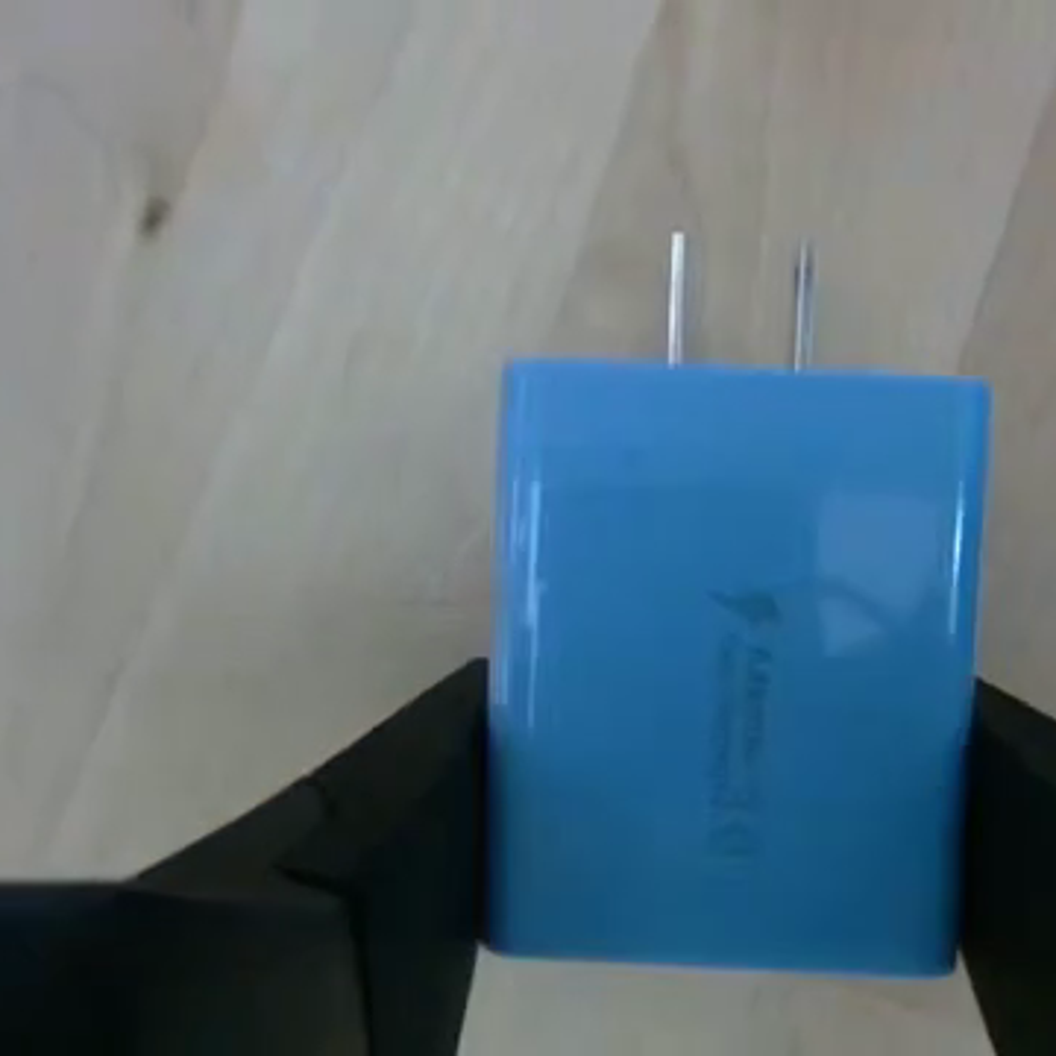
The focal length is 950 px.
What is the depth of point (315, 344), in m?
0.11
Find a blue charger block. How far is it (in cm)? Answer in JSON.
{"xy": [740, 508], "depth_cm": 8.6}
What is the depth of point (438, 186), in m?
0.11
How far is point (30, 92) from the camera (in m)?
0.11
